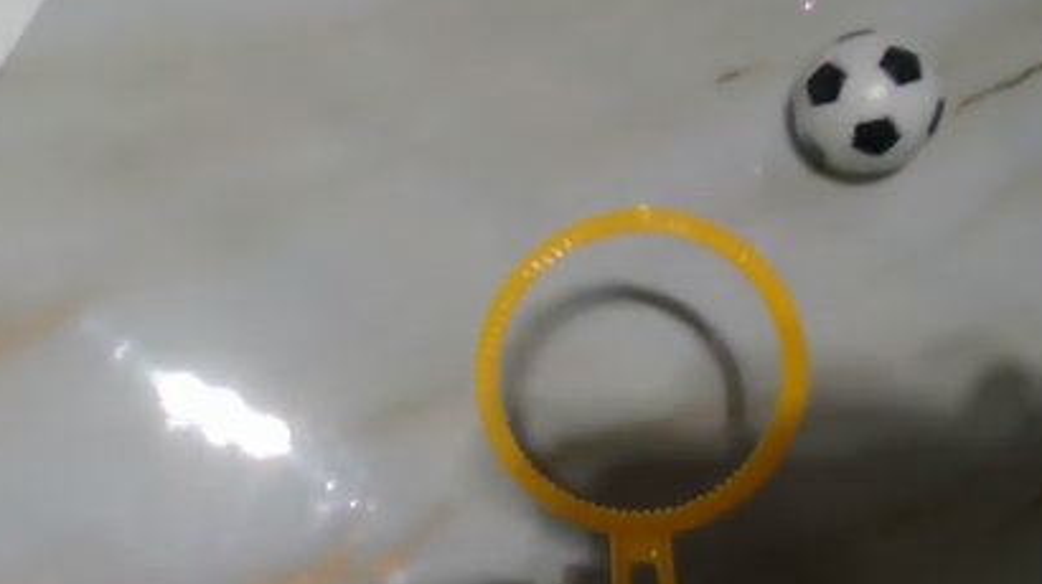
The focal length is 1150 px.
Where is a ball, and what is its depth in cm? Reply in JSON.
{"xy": [867, 95], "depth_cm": 27.4}
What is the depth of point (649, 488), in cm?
29.5
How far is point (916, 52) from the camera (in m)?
0.277
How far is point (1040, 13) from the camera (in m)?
0.314
